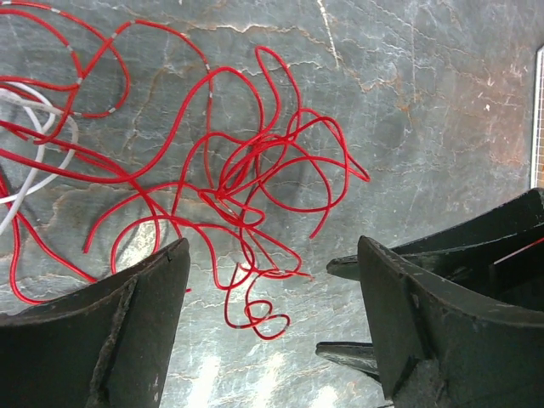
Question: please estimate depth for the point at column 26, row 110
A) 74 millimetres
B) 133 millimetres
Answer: B

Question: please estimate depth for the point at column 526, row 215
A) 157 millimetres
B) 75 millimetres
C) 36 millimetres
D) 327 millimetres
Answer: A

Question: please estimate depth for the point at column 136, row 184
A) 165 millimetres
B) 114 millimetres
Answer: A

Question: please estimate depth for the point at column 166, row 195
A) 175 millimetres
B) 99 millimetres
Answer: A

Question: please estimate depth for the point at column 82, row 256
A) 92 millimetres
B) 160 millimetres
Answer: B

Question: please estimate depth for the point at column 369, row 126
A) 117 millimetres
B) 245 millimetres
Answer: B

